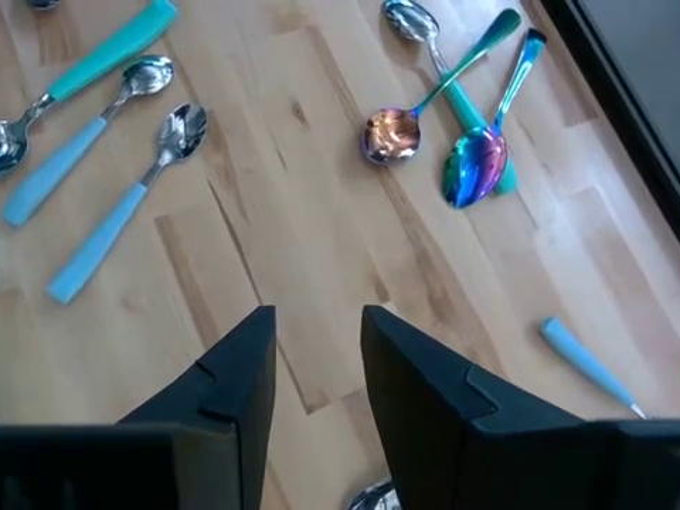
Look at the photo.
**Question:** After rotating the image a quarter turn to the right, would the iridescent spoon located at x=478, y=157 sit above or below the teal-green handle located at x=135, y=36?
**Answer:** below

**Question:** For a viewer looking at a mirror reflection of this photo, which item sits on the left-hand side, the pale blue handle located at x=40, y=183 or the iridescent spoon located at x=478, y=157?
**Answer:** the iridescent spoon

